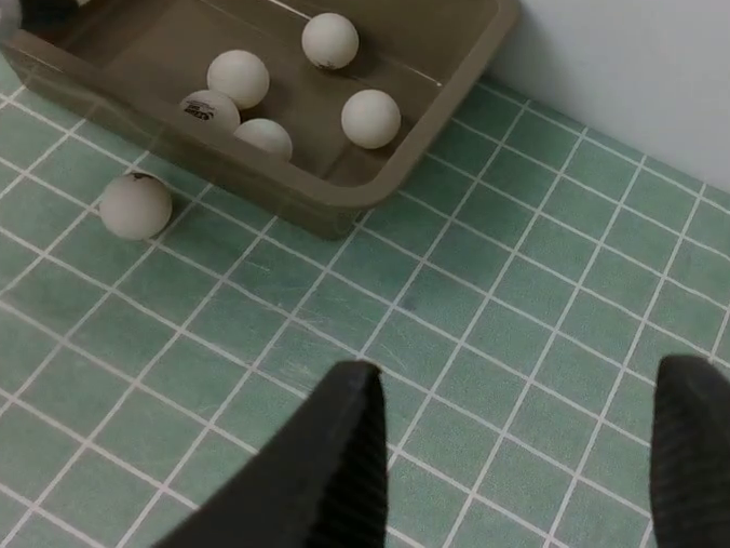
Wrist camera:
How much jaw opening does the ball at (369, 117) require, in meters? 0.038 meters
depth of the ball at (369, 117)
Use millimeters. 636 millimeters
